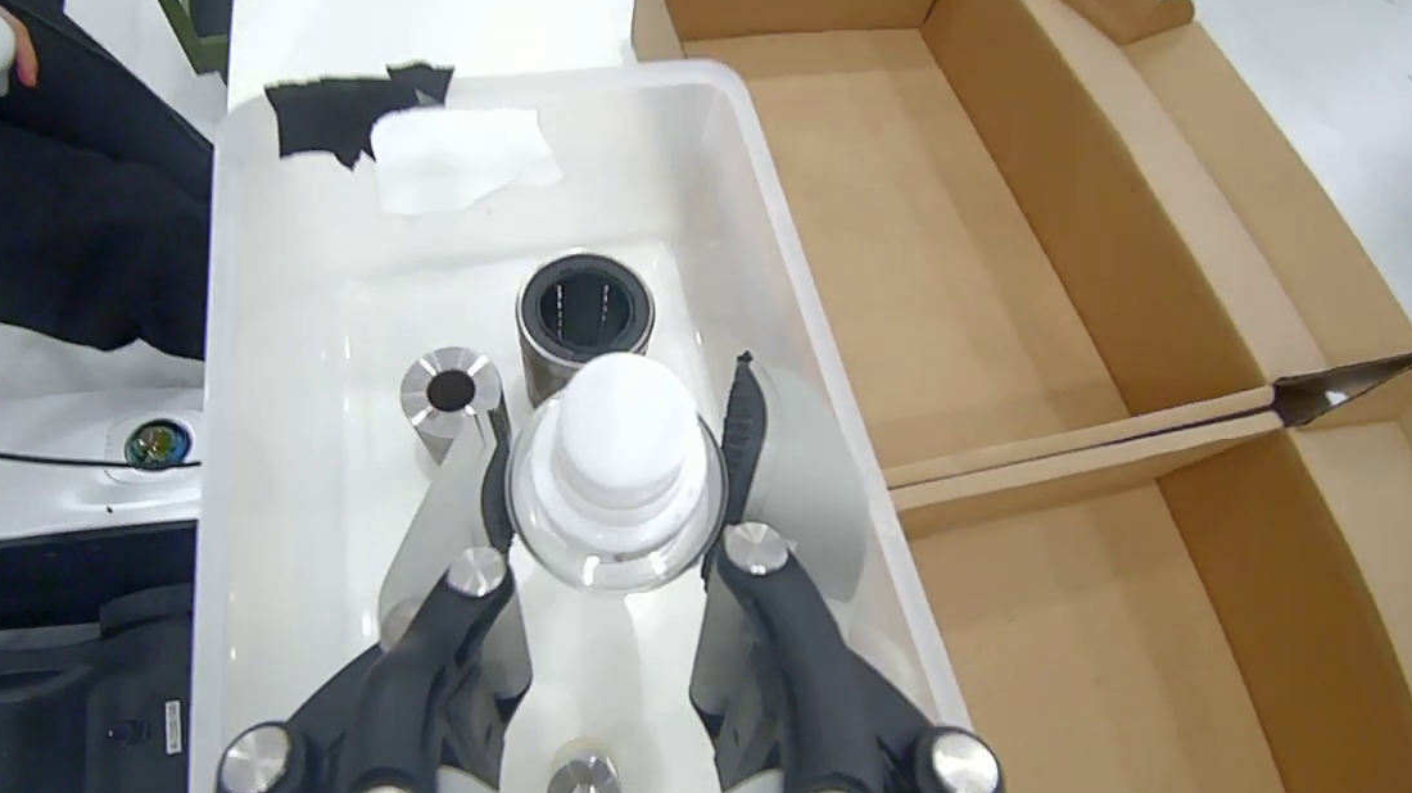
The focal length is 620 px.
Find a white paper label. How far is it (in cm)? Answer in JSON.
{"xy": [465, 150], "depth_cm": 24.3}
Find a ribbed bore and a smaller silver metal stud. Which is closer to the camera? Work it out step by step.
Ribbed bore: pixel (587, 313), depth ≈ 24.4 cm
Smaller silver metal stud: pixel (587, 787), depth ≈ 18.7 cm
Comparison: 18.7 < 24.4
Answer: smaller silver metal stud
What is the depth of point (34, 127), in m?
0.436
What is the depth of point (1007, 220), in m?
0.351
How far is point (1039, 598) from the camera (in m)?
0.268
